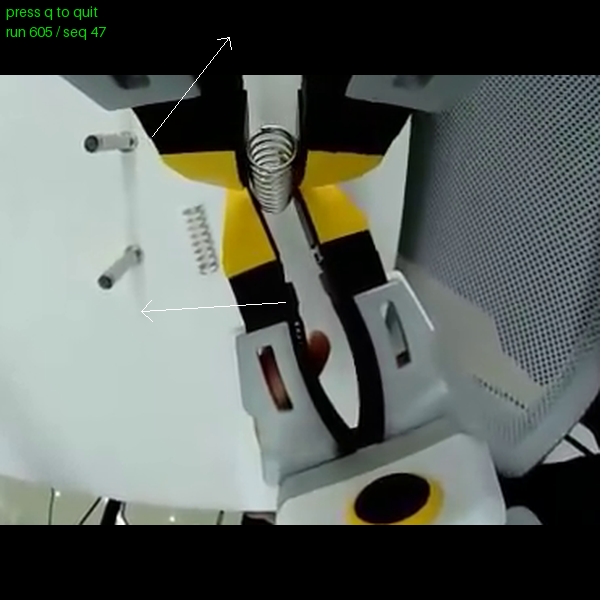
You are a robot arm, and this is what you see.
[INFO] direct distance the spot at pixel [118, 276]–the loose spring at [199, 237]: 69 millimetres
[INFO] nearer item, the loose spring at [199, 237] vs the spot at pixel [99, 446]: The loose spring at [199, 237]
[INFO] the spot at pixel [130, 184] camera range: 229 millimetres
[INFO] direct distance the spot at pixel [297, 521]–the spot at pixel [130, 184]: 247 millimetres
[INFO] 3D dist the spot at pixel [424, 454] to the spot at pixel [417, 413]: 26 millimetres
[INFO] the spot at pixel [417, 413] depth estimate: 122 millimetres
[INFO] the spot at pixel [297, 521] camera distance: 85 millimetres
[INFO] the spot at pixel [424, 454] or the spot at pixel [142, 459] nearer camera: The spot at pixel [424, 454]
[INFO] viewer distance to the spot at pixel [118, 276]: 212 millimetres
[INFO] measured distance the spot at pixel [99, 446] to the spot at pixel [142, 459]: 61 millimetres
